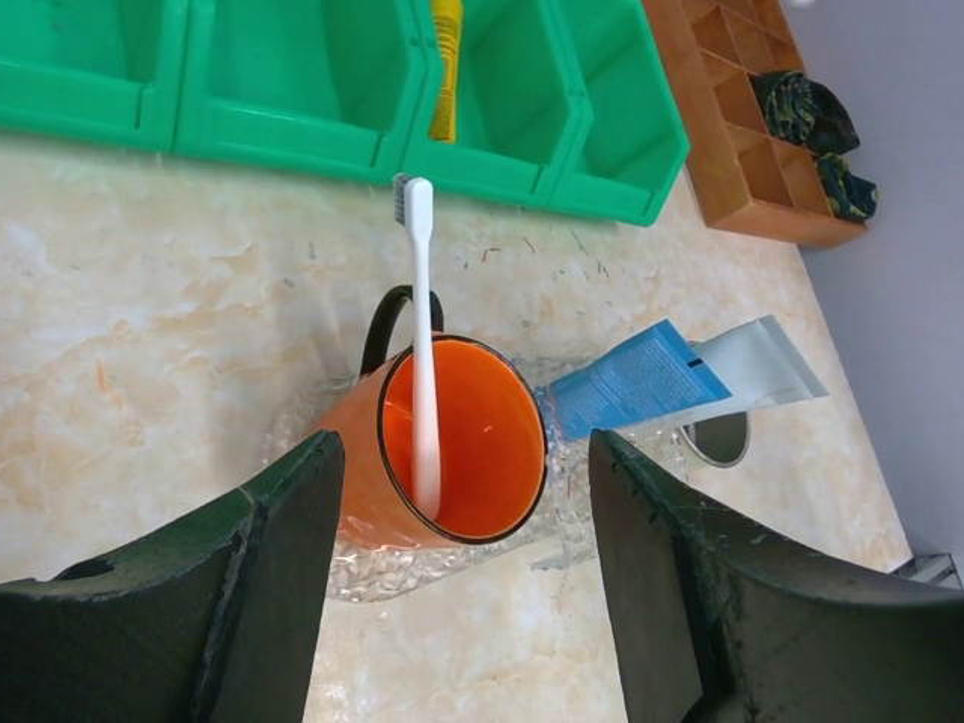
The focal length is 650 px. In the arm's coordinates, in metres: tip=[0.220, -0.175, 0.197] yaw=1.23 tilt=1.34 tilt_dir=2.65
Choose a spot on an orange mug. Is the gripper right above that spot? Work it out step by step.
Orange mug: at (491, 417)
Where the gripper would land: (235, 549)
Offset right in the image ≈ 0.095 m
Offset up in the image ≈ 0.061 m
Image right, in the arm's axes = (cos(yaw), sin(yaw)) = (cos(1.23), sin(1.23)) = (0.334, 0.942)
Image up, in the arm's axes = (-sin(yaw), cos(yaw)) = (-0.942, 0.334)
Move = offset right × image right + offset up × image up = 0.095 × (0.334, 0.942) + 0.061 × (-0.942, 0.334) = (-0.026, 0.110) m
New position = tip + move = (0.220, -0.175) + (-0.026, 0.110) = (0.194, -0.065) m
Length of the move = √((-0.026)² + 0.110²) = 0.113 m
Lined up (within 0.02 m)? 0.113 ≥ 0.02, so no
